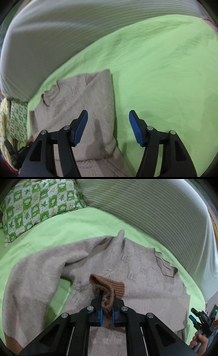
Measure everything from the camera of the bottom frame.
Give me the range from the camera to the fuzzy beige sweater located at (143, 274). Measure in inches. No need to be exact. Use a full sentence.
The fuzzy beige sweater located at (143, 274) is at a depth of 8in.
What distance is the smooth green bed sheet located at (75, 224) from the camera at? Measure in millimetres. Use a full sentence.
From where the picture was taken, the smooth green bed sheet located at (75, 224) is about 213mm away.
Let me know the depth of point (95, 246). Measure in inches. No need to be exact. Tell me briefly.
The distance between the lens and point (95, 246) is 7in.
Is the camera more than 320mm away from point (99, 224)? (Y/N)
N
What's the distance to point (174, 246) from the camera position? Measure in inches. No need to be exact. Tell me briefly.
From the lens, point (174, 246) is about 11in away.
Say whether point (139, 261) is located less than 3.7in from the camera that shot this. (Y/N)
N
